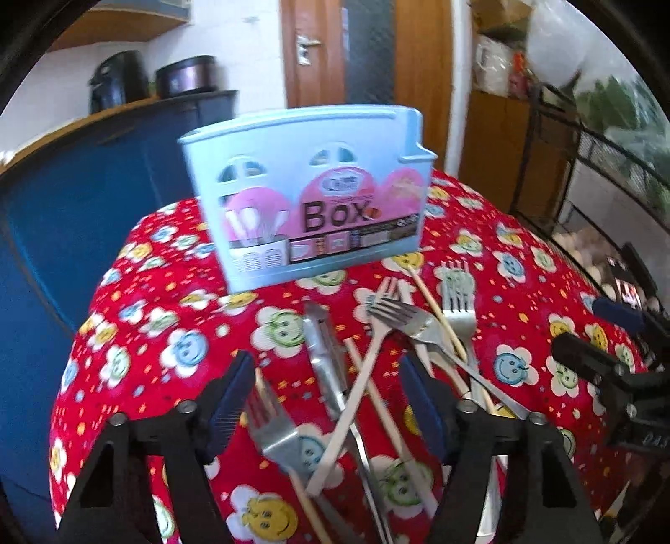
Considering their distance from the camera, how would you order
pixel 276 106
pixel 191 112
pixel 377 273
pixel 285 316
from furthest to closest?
pixel 276 106 > pixel 191 112 > pixel 377 273 > pixel 285 316

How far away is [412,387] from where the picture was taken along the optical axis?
0.093 m

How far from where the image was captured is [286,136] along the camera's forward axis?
13.9 centimetres

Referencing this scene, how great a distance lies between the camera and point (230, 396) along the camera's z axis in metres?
0.081

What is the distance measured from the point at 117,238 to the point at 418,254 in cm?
66.3

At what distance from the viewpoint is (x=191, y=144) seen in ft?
0.420

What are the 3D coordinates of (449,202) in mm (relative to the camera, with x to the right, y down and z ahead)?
(175, -124, 337)

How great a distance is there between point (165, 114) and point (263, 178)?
0.791 meters

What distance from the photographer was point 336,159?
158mm

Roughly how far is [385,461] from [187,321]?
17.4cm

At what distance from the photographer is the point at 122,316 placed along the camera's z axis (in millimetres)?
195

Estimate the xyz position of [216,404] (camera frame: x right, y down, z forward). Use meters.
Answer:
(-0.037, 0.039, 0.073)

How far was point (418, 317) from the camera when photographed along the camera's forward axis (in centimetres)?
16.5

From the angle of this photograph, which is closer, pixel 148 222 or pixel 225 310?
pixel 225 310

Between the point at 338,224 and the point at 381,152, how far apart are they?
0.064 meters

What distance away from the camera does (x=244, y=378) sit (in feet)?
0.313

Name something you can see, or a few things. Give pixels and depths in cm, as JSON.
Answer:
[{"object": "metal utensil", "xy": [322, 355], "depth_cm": 15.3}, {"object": "fork", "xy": [276, 431], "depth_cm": 12.0}, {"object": "red flowered tablecloth", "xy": [167, 334], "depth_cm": 17.1}, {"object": "light blue utensil box", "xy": [310, 196], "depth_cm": 16.9}]

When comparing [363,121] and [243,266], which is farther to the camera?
[243,266]
